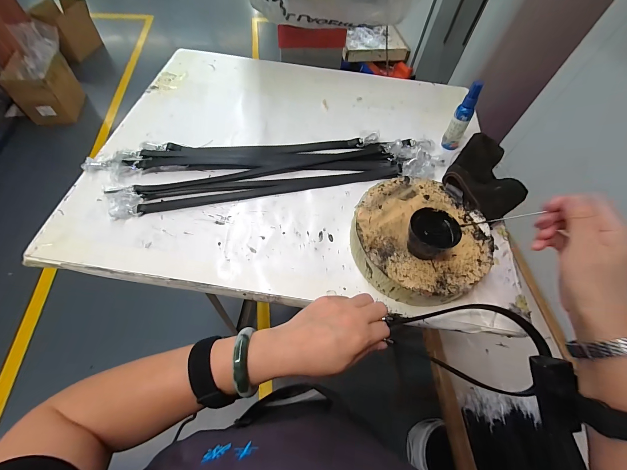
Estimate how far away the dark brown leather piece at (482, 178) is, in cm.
46.3
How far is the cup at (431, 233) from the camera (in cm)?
38.3
